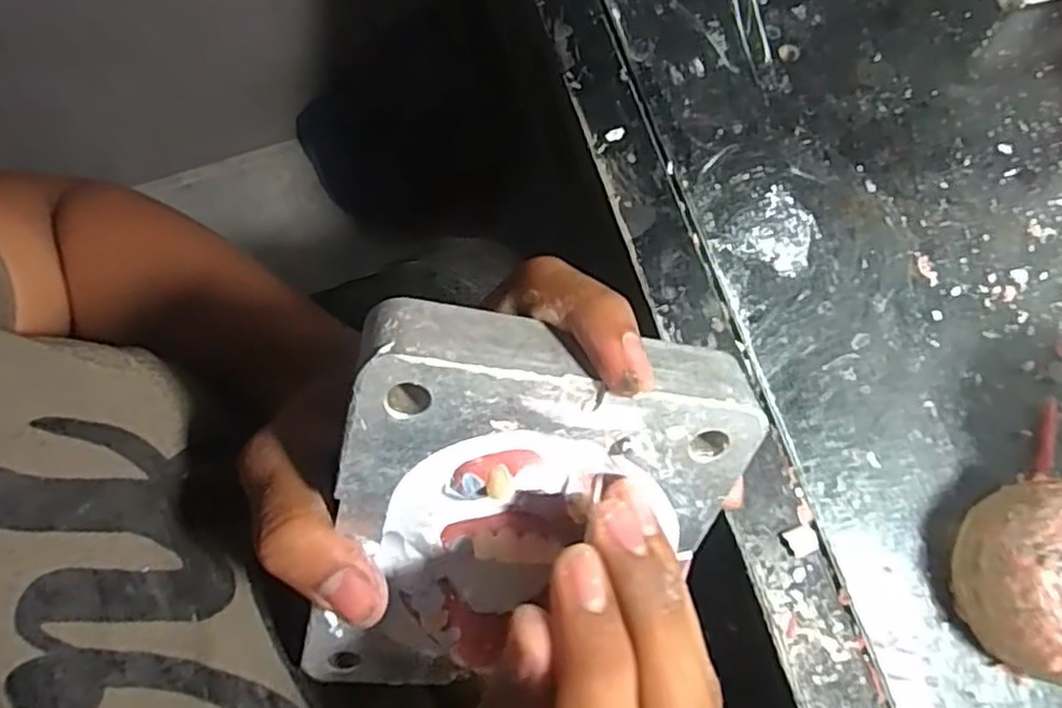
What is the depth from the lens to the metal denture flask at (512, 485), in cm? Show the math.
Edge pixels: (342, 432), (766, 432)
Actual size across the view ≈ 12.7 cm
Apparent size = 766 − 342 = 424 px
Focal length ≈ 730 px
Depth = focal length × actual size ÷ apparent size = 730 × 12.7 ÷ 424 = 21.9 cm
